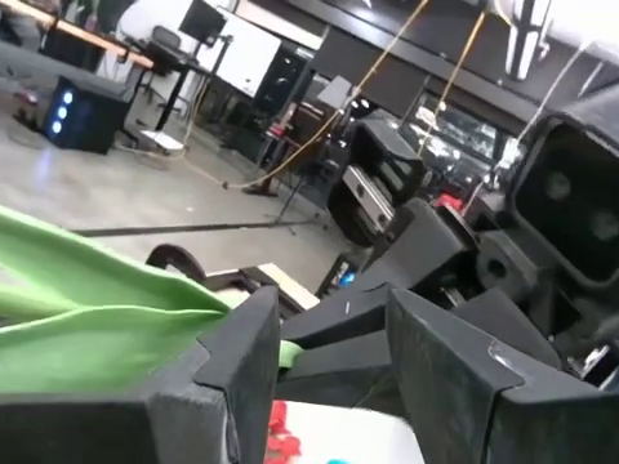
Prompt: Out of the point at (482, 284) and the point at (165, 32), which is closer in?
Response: point at (482, 284)

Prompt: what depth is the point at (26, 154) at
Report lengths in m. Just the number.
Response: 2.68

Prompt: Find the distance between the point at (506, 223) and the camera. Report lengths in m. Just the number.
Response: 0.15

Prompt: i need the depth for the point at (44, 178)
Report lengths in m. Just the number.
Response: 2.51

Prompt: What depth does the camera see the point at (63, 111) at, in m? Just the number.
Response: 2.95

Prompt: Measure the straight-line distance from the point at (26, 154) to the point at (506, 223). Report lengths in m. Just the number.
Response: 3.24

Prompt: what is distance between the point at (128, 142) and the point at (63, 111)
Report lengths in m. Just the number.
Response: 0.92

